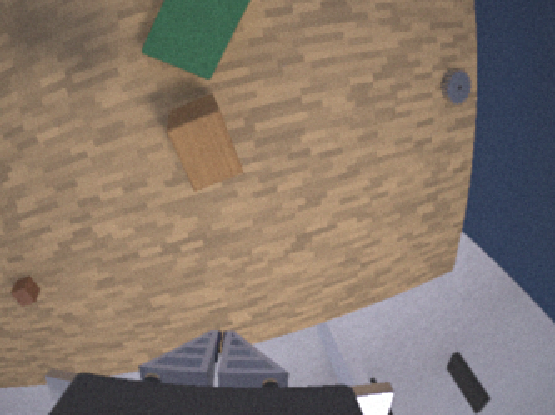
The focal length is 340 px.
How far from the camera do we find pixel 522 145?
19.06 inches

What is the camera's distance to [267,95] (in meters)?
0.37

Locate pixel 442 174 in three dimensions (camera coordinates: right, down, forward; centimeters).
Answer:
(26.1, -5.2, 49.3)

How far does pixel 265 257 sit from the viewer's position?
18.95 inches

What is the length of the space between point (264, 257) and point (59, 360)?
436mm

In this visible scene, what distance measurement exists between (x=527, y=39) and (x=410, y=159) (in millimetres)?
290

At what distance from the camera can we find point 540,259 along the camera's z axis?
49.4cm

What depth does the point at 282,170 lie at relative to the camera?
419mm

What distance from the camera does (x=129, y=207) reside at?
1.275ft

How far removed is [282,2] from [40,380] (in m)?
0.78

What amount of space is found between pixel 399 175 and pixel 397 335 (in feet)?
6.15

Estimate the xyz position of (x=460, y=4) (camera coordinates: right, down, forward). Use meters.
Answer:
(0.254, -0.273, 0.360)

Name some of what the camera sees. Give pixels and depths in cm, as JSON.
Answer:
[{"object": "sponge", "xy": [200, 14], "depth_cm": 27.3}, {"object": "block", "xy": [202, 142], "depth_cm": 29.4}, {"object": "gear", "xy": [455, 85], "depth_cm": 40.2}, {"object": "cube", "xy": [25, 290], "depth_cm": 37.3}]

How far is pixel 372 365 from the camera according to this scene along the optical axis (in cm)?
214.0

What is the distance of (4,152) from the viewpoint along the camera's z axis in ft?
1.01
